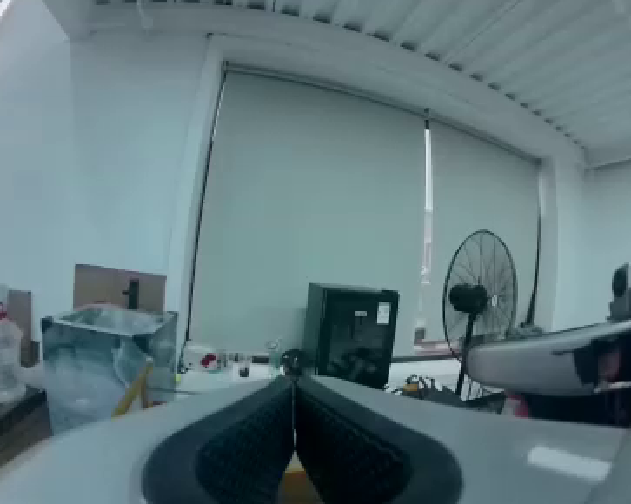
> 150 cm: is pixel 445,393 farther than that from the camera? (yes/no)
No
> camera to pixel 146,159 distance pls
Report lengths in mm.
Approximately 1380 mm
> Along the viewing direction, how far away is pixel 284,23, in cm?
Approximately 154.8 cm
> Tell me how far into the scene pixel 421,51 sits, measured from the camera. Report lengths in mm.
Approximately 1826 mm
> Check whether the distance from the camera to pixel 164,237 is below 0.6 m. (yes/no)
No
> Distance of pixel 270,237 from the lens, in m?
Approximately 1.774 m
